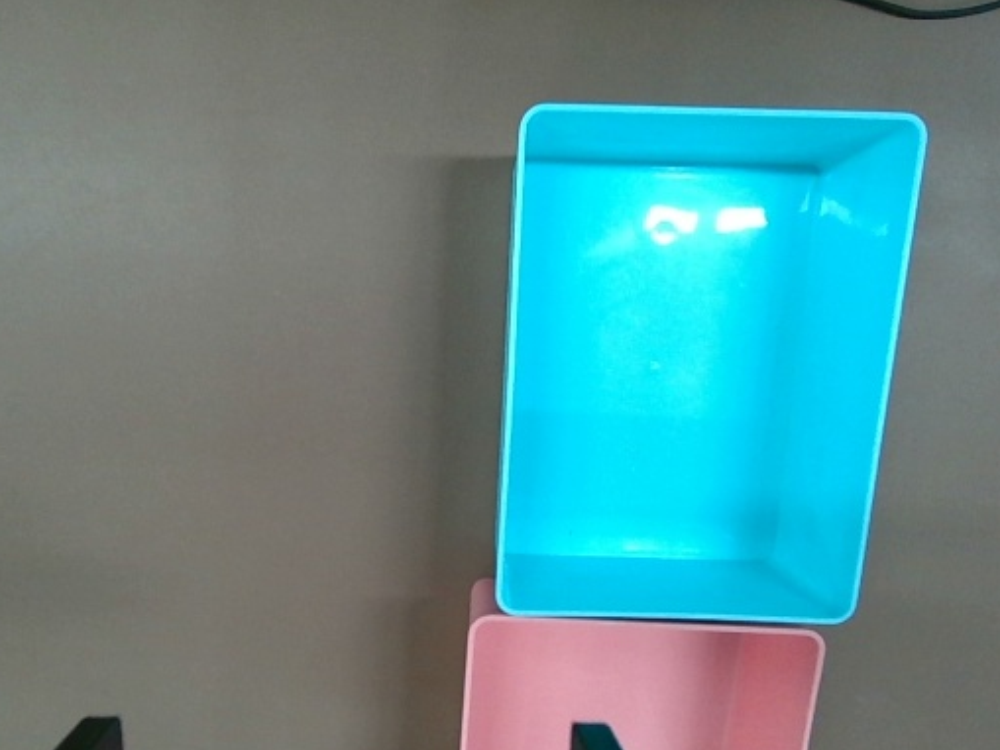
<question>For a person standing where the camera is and facing the same way, which hand, right or left, is farther from the blue bin seen at (710, 258)?</question>
<answer>left</answer>
<question>Compared with the right side of the image, does the left side show more or less of the pink bin seen at (706, 705)?</question>
<answer>less</answer>
